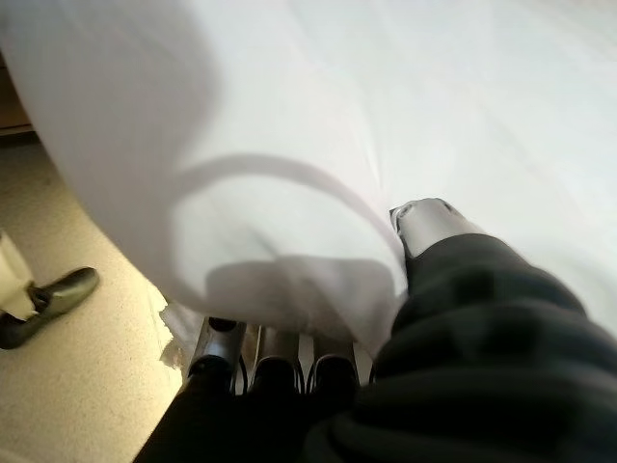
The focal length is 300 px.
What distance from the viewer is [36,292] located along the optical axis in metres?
0.54

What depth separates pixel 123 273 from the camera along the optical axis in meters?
0.60

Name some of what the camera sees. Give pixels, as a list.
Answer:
- dark shoe [47, 303]
- cloth [319, 145]
